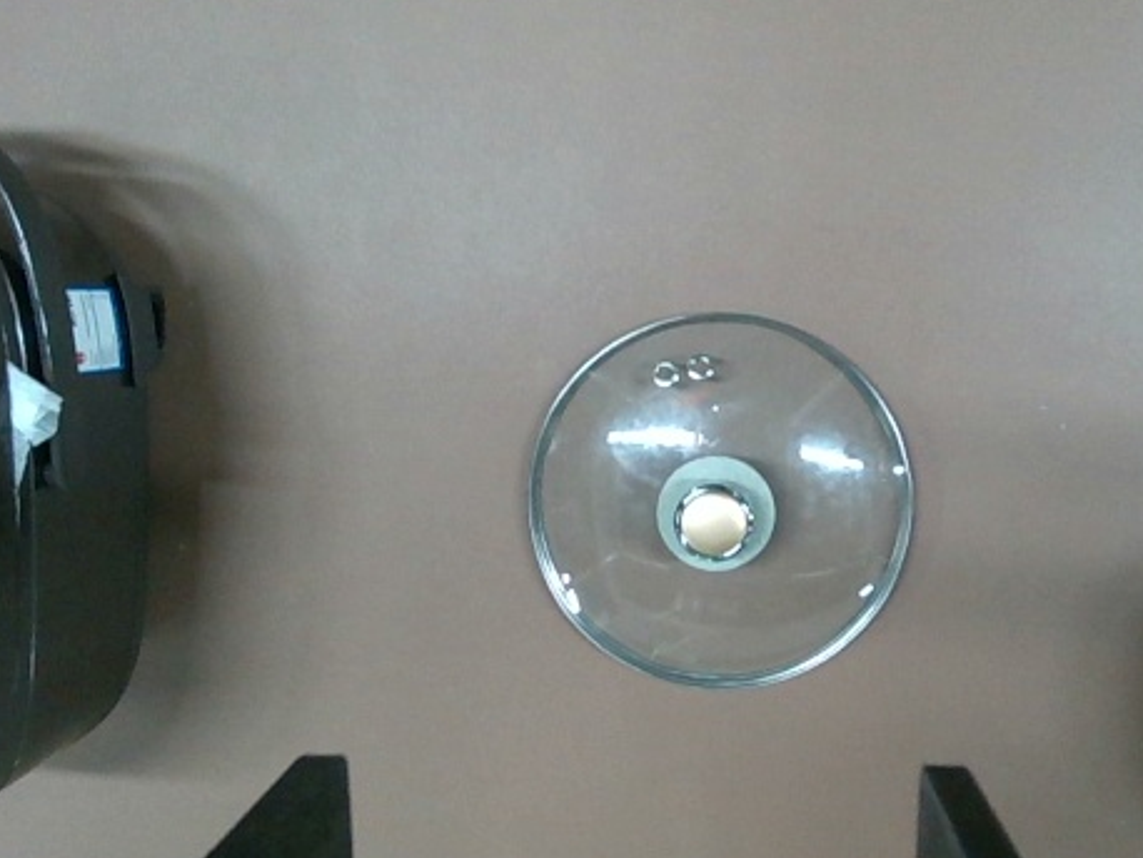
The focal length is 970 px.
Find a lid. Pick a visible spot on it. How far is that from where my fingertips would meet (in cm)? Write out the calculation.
Where the fingertips would meet: at (635, 817), depth ≈ 16.4 cm
Lid: at (719, 497), depth ≈ 55.2 cm
Ahead = object depth - fingertip depth = 55.2 - 16.4 = 38.8 cm
Right of the fingertips ≈ 2.4 cm
Down from the fingertips ≈ -3.6 cm
Straight-line distance = sqrt(ahead^2 + right^2 + down^2) = sqrt(38.8^2 + 2.4^2 + (-3.6)^2) = 39.0 cm
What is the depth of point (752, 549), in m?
0.571
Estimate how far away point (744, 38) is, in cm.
57.2
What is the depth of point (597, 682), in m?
0.636
